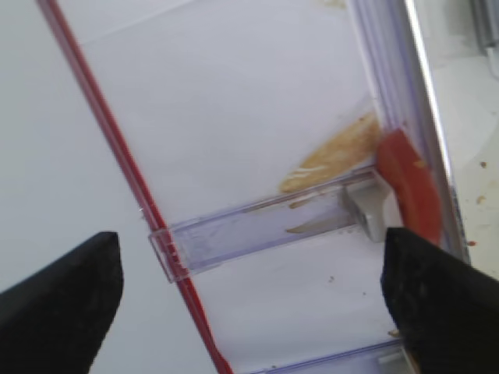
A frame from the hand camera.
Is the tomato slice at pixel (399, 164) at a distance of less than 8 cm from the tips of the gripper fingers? No
